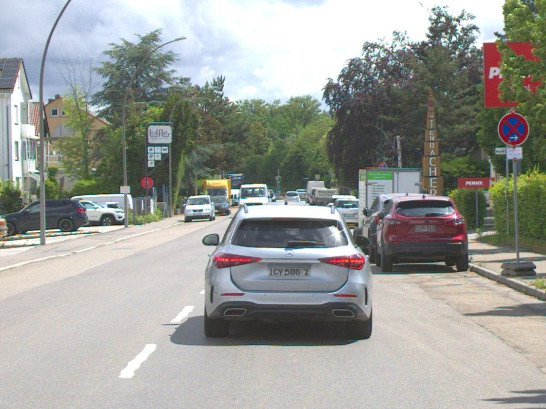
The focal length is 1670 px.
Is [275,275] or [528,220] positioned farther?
[528,220]

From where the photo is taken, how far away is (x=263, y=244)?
667 inches

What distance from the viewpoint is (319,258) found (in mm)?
16829

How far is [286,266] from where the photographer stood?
16877 millimetres

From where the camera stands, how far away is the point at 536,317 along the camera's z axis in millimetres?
21373

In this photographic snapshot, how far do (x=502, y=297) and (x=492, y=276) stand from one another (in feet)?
20.8

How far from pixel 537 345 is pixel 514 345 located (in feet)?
0.90

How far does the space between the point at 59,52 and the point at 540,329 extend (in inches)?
1636

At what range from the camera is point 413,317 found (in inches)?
853

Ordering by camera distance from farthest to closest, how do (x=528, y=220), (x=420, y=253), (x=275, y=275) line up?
(x=528, y=220), (x=420, y=253), (x=275, y=275)

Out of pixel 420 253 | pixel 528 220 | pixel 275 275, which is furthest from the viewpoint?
pixel 528 220

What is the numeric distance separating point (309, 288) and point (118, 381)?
10.6ft

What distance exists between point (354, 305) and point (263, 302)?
3.02ft

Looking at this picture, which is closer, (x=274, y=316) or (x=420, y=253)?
(x=274, y=316)

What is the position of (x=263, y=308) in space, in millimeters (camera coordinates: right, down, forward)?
(-97, 1033, 16709)

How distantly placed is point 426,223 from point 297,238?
17.6 metres

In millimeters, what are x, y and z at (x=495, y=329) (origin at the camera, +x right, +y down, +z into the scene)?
(2643, 1480, 19785)

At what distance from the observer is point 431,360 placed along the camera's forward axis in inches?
631

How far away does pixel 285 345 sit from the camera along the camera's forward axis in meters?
17.5

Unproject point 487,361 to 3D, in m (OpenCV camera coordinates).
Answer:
(2.05, 1.49, 15.85)

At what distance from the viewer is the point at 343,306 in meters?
16.7

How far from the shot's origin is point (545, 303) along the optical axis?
24733mm
